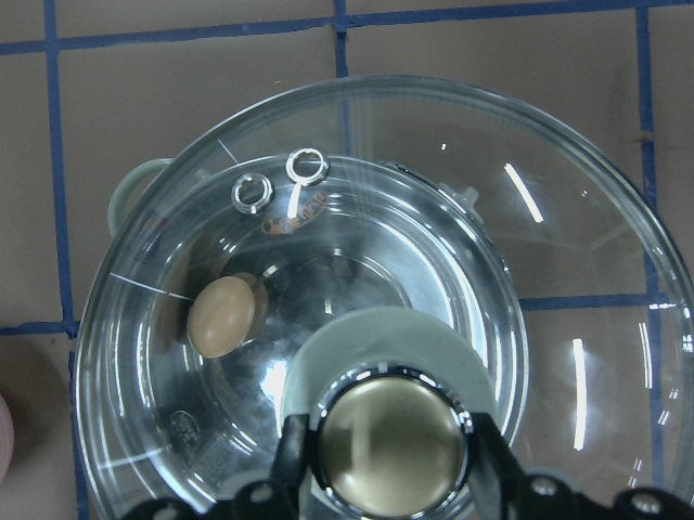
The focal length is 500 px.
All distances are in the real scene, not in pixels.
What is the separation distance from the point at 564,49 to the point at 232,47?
26.8 centimetres

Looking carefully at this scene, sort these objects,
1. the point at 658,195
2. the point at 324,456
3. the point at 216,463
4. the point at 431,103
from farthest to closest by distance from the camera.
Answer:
the point at 658,195, the point at 216,463, the point at 431,103, the point at 324,456

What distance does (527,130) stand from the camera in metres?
0.19

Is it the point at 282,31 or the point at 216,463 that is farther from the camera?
the point at 282,31

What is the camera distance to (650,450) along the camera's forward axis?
40.2 cm

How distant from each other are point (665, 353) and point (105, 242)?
46.6 cm

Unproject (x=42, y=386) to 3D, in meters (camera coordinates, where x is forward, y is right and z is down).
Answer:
(0.421, -0.262, 0.109)

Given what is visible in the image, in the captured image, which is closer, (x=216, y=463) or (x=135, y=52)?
(x=216, y=463)

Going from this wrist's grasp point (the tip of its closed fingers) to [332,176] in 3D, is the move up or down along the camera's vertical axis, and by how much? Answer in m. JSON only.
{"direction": "up", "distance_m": 0.096}

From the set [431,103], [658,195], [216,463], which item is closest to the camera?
[431,103]

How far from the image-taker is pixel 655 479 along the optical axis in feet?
1.32

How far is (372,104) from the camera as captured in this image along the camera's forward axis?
19.7 cm

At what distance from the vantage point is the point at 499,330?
26.1 centimetres

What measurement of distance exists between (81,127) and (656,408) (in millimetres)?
524

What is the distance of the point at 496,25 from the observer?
40.2 cm

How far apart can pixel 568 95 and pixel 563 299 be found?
0.16 metres

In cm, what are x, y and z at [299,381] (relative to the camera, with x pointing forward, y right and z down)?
(15.7, -1.7, 3.9)

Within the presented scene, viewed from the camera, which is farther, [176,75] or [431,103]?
[176,75]

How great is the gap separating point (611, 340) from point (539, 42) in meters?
0.25

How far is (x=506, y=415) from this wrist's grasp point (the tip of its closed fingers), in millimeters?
125

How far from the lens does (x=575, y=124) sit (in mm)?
400

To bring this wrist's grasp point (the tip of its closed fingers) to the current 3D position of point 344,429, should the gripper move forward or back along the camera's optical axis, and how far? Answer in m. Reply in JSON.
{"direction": "back", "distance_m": 0.023}

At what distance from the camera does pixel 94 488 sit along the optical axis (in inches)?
7.48

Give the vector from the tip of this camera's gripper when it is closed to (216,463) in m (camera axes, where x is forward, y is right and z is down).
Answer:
(0.076, -0.075, 0.037)

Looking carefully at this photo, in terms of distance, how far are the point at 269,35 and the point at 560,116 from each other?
24.4cm

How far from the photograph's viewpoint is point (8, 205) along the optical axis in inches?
16.52

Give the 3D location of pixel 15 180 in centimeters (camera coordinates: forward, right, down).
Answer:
(41.9, -28.4, -6.4)
